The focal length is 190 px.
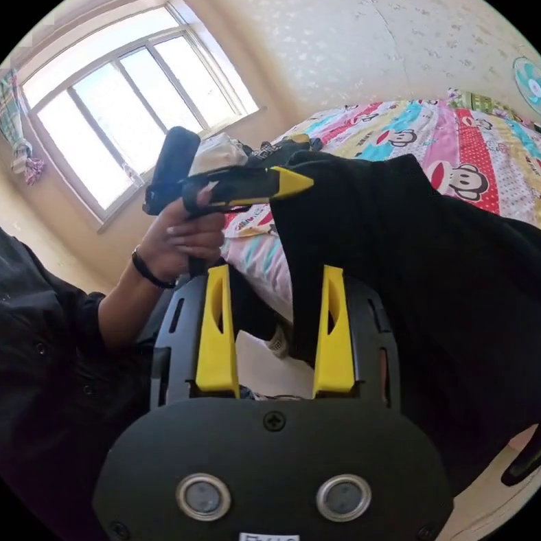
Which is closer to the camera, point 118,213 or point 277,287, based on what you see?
point 277,287

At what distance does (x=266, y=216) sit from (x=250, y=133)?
1.635 metres

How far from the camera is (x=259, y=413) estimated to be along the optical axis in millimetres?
45

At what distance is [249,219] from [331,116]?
1376mm

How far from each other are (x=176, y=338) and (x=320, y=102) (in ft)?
7.057

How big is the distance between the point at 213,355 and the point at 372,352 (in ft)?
0.205

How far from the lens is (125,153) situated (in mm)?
1163

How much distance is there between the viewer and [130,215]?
1246 mm

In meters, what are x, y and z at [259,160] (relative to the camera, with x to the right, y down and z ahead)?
(-0.046, -0.444, 0.710)

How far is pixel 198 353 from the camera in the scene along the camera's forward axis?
0.069 metres

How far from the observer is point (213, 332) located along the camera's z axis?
2.98 inches

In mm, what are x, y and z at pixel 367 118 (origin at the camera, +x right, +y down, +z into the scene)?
(563, -883, 827)

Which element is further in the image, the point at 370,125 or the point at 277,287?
the point at 370,125

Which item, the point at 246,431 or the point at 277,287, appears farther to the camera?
the point at 277,287

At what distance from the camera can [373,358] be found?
0.064m

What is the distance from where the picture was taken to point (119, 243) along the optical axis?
124.1 cm

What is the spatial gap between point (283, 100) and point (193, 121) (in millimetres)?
956

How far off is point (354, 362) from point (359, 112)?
159.0 cm

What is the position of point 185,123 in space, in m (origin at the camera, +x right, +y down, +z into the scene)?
(-0.798, -1.377, 1.387)

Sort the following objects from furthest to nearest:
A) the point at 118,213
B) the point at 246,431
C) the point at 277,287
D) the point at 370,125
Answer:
the point at 118,213, the point at 370,125, the point at 277,287, the point at 246,431

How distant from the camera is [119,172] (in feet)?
3.896

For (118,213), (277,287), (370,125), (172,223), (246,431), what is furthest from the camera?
(118,213)

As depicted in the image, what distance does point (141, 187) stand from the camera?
1235 mm
